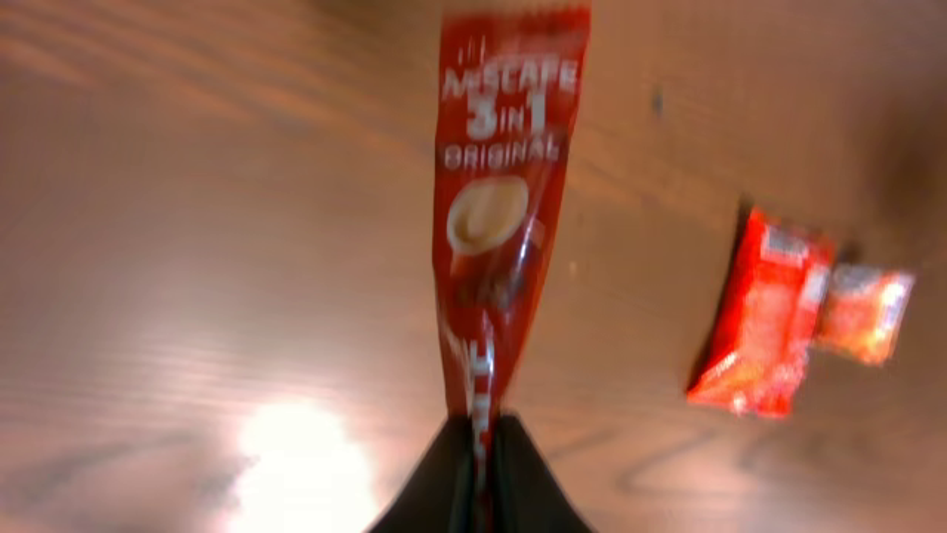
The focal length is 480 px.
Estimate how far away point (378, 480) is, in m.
0.324
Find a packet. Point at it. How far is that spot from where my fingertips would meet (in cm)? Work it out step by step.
Where the fingertips would meet: pixel (472, 437), depth ≈ 9.5 cm
Packet: pixel (774, 293), depth ≈ 39.6 cm
Ahead = object depth − fingertip depth = 39.6 − 9.5 = 30.1 cm
Right of the fingertips ≈ 24.8 cm
Down from the fingertips ≈ -1.2 cm
Distance = √(ahead² + right² + down²) = √(30.1² + 24.8² + (-1.2)²) = 39.0 cm
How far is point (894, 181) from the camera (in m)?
0.476
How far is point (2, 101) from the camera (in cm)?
22.5
